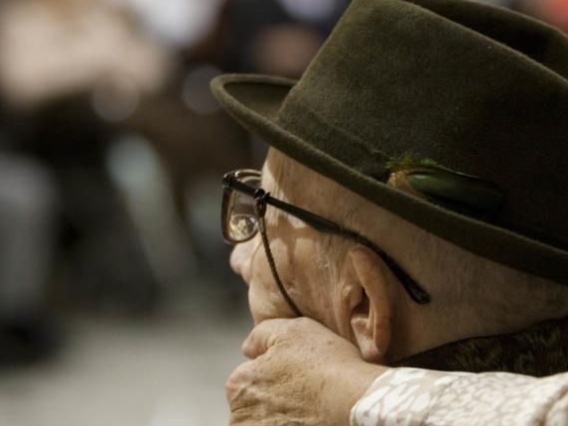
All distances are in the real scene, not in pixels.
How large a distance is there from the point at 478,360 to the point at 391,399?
0.33m

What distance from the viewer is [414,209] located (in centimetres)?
206

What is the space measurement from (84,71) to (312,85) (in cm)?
828

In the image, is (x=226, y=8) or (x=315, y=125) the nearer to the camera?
(x=315, y=125)

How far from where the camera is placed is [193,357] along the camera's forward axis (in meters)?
9.92

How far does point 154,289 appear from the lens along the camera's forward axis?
11.1 metres

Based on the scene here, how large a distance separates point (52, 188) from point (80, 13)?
0.73 m

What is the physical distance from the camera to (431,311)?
2.22m

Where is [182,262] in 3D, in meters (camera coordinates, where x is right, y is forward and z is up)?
(-0.45, 11.48, -0.22)

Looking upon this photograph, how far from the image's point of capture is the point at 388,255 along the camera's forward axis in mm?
2223

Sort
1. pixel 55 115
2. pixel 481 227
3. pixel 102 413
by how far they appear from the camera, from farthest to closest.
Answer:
pixel 55 115
pixel 102 413
pixel 481 227

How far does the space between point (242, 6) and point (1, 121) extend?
1751mm

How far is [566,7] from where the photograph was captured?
15.2m

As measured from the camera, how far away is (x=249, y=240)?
2559 millimetres

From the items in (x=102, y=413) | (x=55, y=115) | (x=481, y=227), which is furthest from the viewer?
(x=55, y=115)

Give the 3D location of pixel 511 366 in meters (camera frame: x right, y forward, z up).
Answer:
(0.19, 2.22, -0.13)

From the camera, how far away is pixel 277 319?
2.45 m

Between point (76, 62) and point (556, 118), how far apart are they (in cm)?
853

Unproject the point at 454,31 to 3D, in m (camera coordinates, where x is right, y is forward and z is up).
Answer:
(0.14, 2.13, 0.15)

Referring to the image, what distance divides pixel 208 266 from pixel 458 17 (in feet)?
30.9

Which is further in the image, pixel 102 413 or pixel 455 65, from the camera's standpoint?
pixel 102 413

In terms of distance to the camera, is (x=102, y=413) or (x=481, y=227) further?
(x=102, y=413)

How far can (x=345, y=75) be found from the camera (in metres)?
2.26
